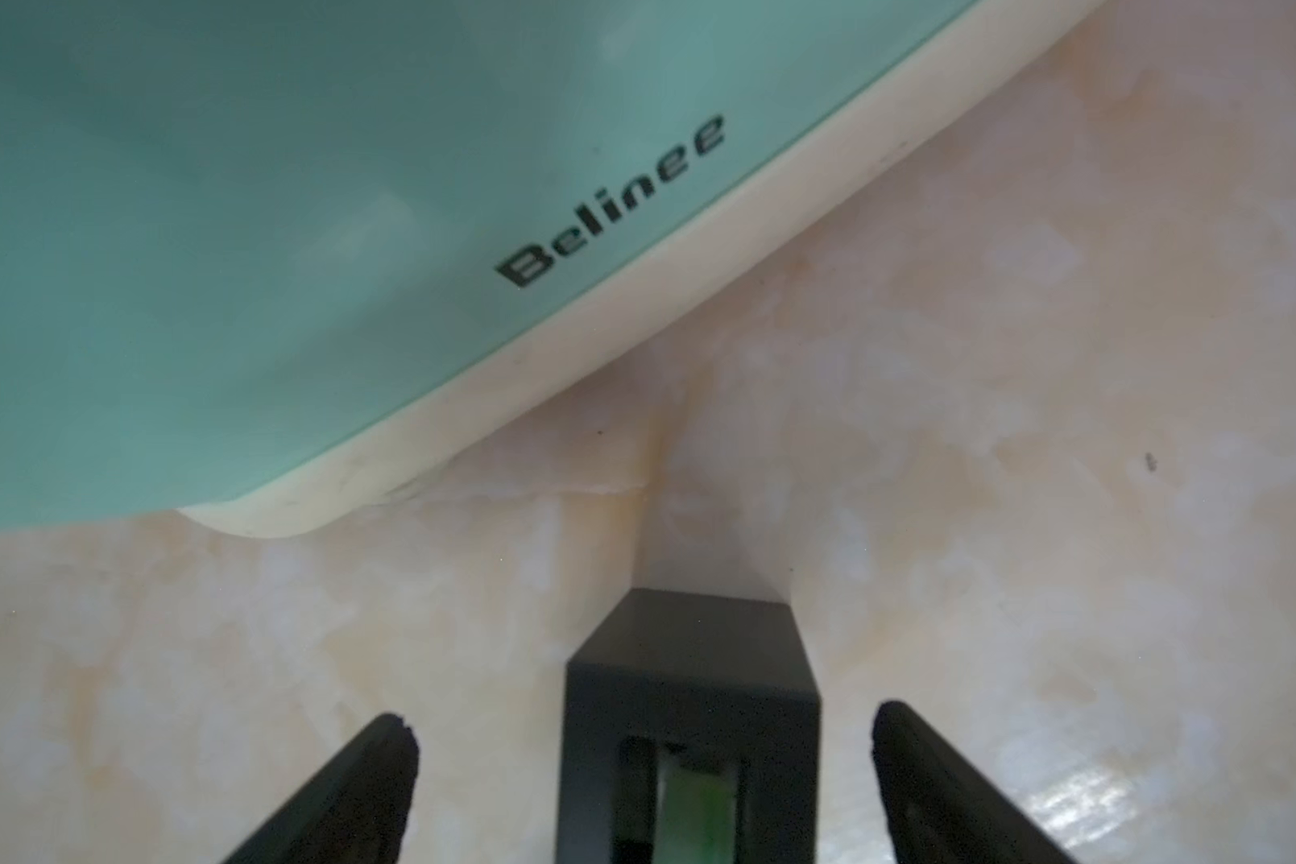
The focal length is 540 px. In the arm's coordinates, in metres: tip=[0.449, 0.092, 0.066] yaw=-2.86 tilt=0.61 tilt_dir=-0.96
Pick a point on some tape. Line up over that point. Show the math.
Tape: at (691, 685)
Where the gripper would land: (645, 741)
Error right in the picture ~ 0.008 m
Error up in the picture ~ 0.010 m
Picture right, in the arm's axes = (cos(yaw), sin(yaw)) = (cos(-2.86), sin(-2.86)) = (-0.961, -0.278)
Picture up, in the arm's axes = (-sin(yaw), cos(yaw)) = (0.278, -0.961)
Move = error right * picture right + error up * picture up = 0.008 * (-0.961, -0.278) + 0.010 * (0.278, -0.961) = (-0.005, -0.012) m
Target = tip + move = (0.449, 0.092) + (-0.005, -0.012) = (0.444, 0.080) m
Distance to move = sqrt((-0.005)**2 + (-0.012)**2) = 0.013 m
Already lined up (within 0.02 m)? 0.013 < 0.02, so yes
